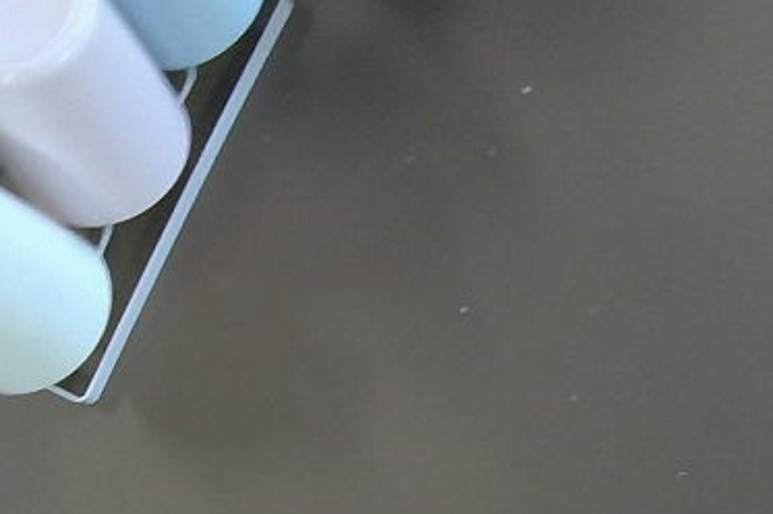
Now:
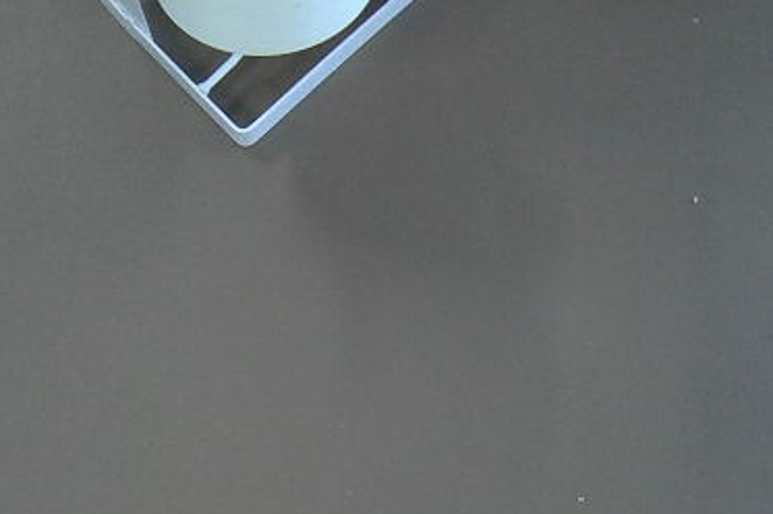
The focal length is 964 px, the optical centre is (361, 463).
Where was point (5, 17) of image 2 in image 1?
out of view
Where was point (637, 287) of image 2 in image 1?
[440, 401]
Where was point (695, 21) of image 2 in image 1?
[411, 158]
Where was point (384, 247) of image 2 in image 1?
[226, 447]
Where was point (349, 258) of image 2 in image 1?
[202, 466]
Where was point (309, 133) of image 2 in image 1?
[136, 378]
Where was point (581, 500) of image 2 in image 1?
out of view
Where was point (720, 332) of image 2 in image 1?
[522, 413]
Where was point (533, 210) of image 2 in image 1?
[334, 371]
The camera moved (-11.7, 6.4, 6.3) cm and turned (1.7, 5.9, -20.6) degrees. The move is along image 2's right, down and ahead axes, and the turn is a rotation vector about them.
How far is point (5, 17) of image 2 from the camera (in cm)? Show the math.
Match in image 1: out of view, so can't triangulate
Depth by eye ≈ 39.9 cm
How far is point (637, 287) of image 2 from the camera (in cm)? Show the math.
Match in image 1: (440, 401)
Lens distortion: small
With the camera's turn undone = (440, 401) rotated by (-1.7, -5.9, 20.6) degrees = (354, 443)
Parallax in x = 354 − 637 = -283 px
Pixels from centre = 354 − 361 = -7 px
Depth = (focal length × move right − pixels from centre × move ahead) / parallax = (964 × (-11.7) − (-7) × 6.3) / (-283) = (-11278.8 − (-44.1)) / (-283) = -11234.7 / (-283) = 39.7 cm
